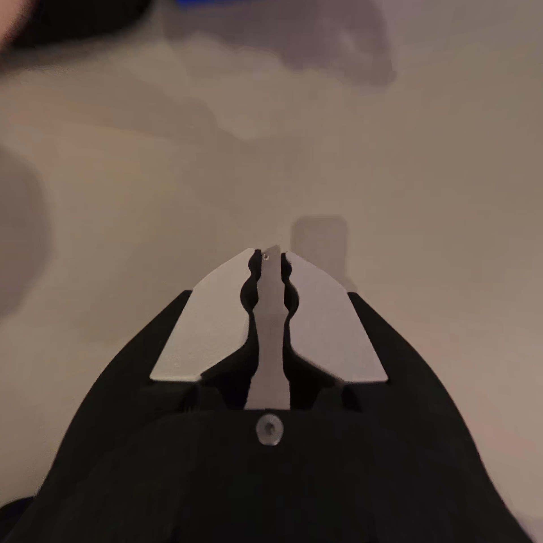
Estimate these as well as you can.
Input: camera to point (146, 296) distance pls
A rough figure will do.
Output: 205mm
Input: Let me know the depth of the grey table at (411, 176). A rough figure will do.
Output: 199mm
Input: Depth estimate for point (439, 137), please. A rough figure will do.
Output: 200mm
Input: Answer this for the image: point (237, 300) closer to the camera than point (244, 175)?
Output: Yes
Input: What's the camera's distance to point (285, 168)? A rough figure will do.
Output: 206mm
Input: Find the distance between point (355, 77) and the camera. A rough figure will do.
Output: 208mm
Input: Depth of point (79, 77) from the viewer? A rough figure will do.
Output: 221mm
